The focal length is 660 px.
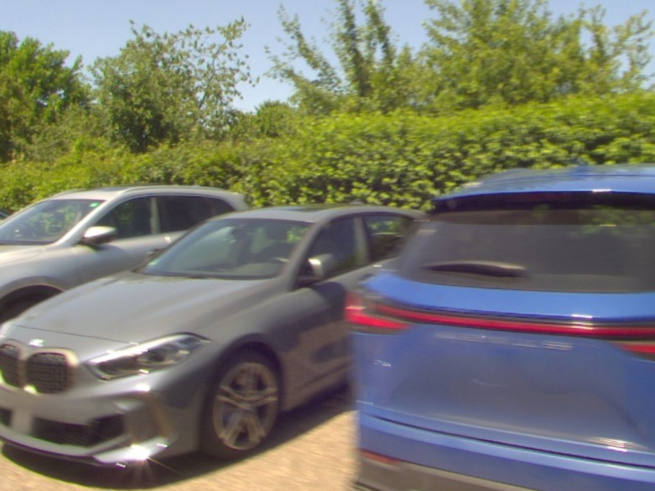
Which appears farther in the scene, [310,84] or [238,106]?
[238,106]

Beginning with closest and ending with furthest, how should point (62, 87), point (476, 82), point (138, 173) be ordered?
point (476, 82)
point (138, 173)
point (62, 87)

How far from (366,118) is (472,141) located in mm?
1837

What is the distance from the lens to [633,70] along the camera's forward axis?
11433mm

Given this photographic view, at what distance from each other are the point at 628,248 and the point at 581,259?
0.26 m

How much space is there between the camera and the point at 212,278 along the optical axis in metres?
4.87

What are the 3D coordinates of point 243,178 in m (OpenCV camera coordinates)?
(-1.38, -1.08, 11.25)

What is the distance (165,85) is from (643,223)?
23170mm

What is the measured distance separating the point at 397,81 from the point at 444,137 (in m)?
2.62

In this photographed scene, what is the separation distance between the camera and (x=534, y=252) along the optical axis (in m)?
2.32

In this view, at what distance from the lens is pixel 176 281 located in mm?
4784

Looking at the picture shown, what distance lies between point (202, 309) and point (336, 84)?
9061 mm

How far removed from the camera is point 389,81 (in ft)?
36.9

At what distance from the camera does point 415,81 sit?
1292 centimetres

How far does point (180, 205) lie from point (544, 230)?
24.2 ft

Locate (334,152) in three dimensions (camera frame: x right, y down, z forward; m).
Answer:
(0.12, -1.35, 9.95)

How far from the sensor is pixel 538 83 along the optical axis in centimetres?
1124

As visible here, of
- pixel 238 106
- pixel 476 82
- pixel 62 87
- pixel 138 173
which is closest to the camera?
pixel 476 82

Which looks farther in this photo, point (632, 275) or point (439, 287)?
point (632, 275)

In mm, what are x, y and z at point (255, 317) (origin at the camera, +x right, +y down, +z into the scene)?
(-442, 429, 4241)

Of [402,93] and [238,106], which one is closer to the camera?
[402,93]

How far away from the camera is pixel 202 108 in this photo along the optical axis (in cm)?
2840

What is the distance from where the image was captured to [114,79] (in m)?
21.7
